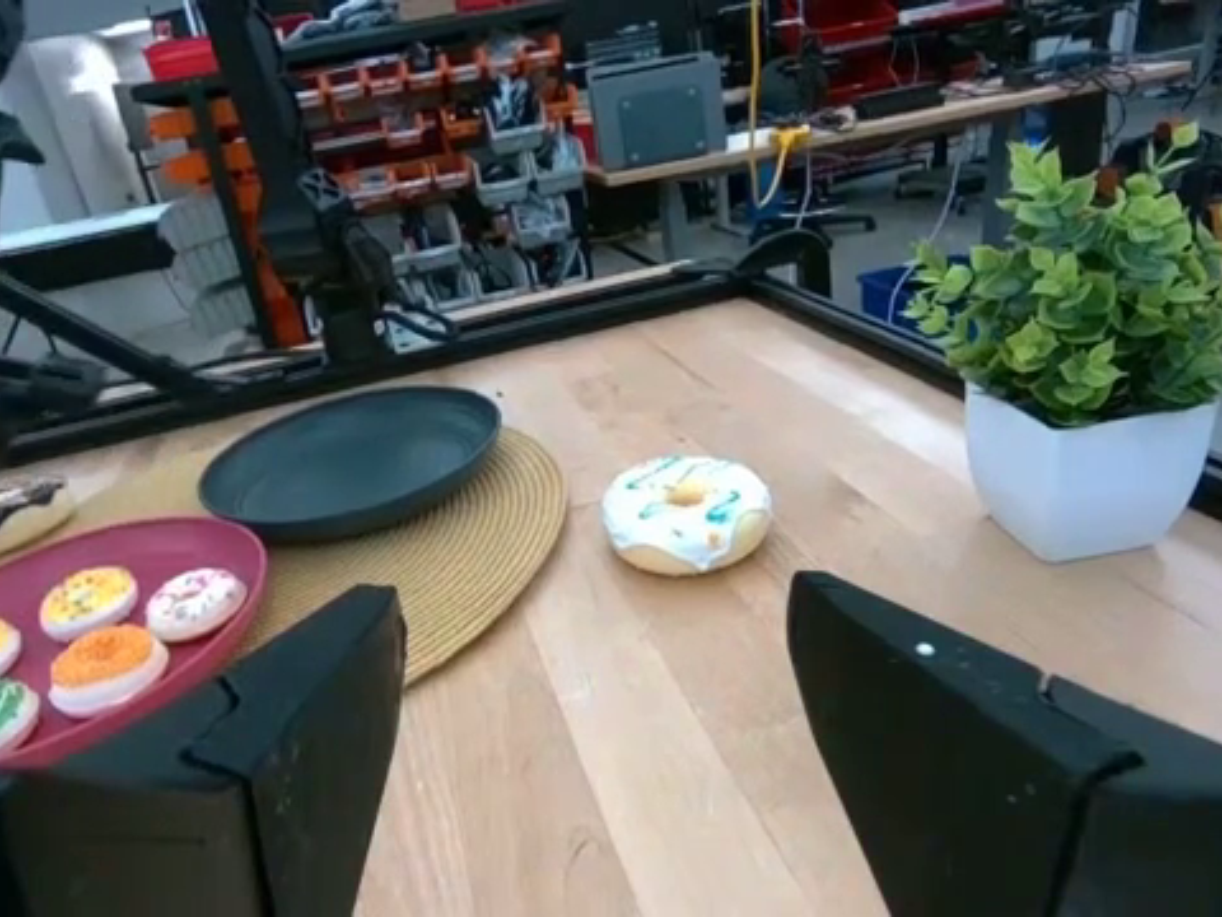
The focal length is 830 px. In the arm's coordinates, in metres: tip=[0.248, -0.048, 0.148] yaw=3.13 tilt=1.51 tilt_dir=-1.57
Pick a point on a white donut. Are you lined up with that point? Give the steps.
White donut: at (686, 510)
Going straight down, the gripper lands: below the picture
Gap right in the picture ~ 0.045 m
Gap up in the picture ~ 0.255 m
Picture right, in the arm's axes = (cos(yaw), sin(yaw)) = (cos(3.13), sin(3.13)) = (-1.000, 0.012)
Picture up, in the arm's axes = (-sin(yaw), cos(yaw)) = (-0.012, -1.000)
Move = gap right * picture right + gap up * picture up = 0.045 * (-1.000, 0.012) + 0.255 * (-0.012, -1.000) = (-0.048, -0.254) m
Goal = tip + move = (0.248, -0.048) + (-0.048, -0.254) = (0.200, -0.302) m
Distance to move = sqrt((-0.048)**2 + (-0.254)**2) = 0.258 m
Lined up (within 0.02 m)? 0.258 >= 0.02, so no
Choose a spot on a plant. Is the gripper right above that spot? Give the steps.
Plant: at (1090, 357)
Going straight down, the gripper lands: below the picture
Gap right in the picture ~ 0.194 m
Gap up in the picture ~ 0.204 m
Picture right, in the arm's axes = (cos(yaw), sin(yaw)) = (cos(3.13), sin(3.13)) = (-1.000, 0.012)
Picture up, in the arm's axes = (-sin(yaw), cos(yaw)) = (-0.012, -1.000)
Move = gap right * picture right + gap up * picture up = 0.194 * (-1.000, 0.012) + 0.204 * (-0.012, -1.000) = (-0.196, -0.202) m
Goal = tip + move = (0.248, -0.048) + (-0.196, -0.202) = (0.052, -0.250) m
Distance to move = sqrt((-0.196)**2 + (-0.202)**2) = 0.281 m
Lined up (within 0.02 m)? 0.281 >= 0.02, so no
